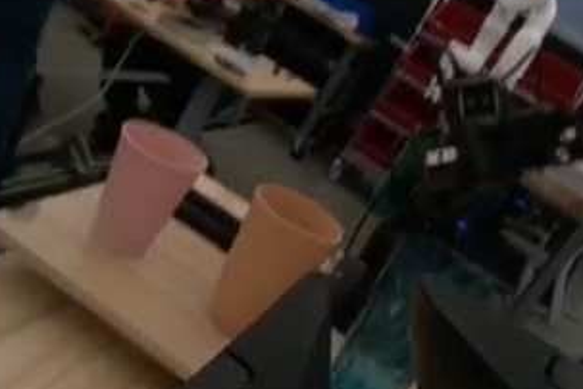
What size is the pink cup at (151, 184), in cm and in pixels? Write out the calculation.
Physical span ≈ 12.5 cm
Edge pixels: (128, 256), (169, 132)
Apparent span = sqrt((169 - 128)^2 + (256 - 132)^2) = 131 px
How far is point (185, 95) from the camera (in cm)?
292.6
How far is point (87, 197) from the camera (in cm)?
64.0
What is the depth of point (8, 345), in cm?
47.3
